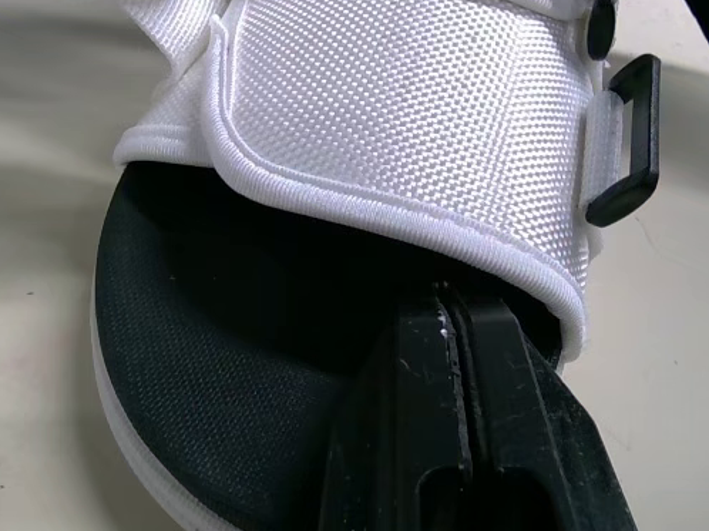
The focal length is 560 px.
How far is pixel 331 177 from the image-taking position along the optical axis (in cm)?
8.4

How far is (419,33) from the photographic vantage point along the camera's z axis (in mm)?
95

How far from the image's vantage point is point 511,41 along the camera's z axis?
9.8 cm

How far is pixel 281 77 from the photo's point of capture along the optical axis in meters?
0.097

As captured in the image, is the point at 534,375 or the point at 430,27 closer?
the point at 534,375

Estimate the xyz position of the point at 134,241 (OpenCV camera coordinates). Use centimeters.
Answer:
(-4.2, -0.5, 11.0)

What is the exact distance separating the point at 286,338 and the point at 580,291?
0.050m

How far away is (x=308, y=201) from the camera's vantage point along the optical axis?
8.4 centimetres

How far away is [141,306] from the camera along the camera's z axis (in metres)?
0.101

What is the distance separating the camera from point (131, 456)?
88 millimetres

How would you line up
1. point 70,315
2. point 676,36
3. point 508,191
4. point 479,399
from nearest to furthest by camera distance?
1. point 479,399
2. point 508,191
3. point 70,315
4. point 676,36

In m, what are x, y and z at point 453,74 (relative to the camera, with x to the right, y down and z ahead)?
(0.016, -0.032, 0.092)

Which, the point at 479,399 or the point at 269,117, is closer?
the point at 479,399

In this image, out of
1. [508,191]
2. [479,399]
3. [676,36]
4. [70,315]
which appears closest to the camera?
[479,399]

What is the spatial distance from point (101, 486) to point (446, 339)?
0.235 ft

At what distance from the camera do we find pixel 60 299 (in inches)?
4.92

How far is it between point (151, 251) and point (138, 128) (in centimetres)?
2.5

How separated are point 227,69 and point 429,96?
0.039 m

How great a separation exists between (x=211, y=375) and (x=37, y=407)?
0.040 m

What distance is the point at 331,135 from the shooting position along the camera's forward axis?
88mm

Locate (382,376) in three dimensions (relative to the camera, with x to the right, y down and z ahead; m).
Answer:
(0.003, 0.013, 0.066)

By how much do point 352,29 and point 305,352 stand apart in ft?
0.189

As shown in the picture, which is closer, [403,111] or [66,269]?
[403,111]
